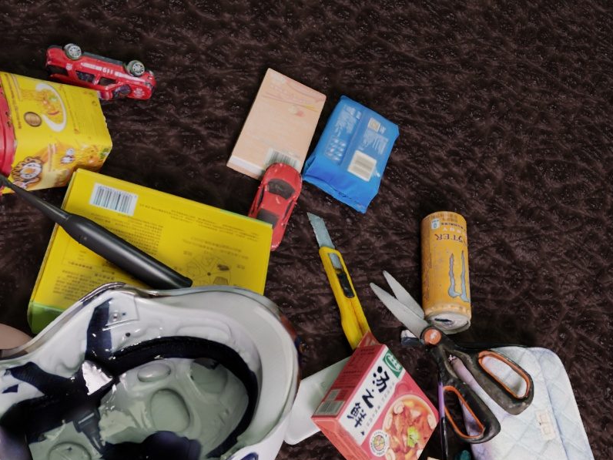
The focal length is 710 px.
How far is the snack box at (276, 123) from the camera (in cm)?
88.4
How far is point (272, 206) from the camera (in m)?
0.80
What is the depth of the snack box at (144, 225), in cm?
71.1
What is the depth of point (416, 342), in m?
0.85
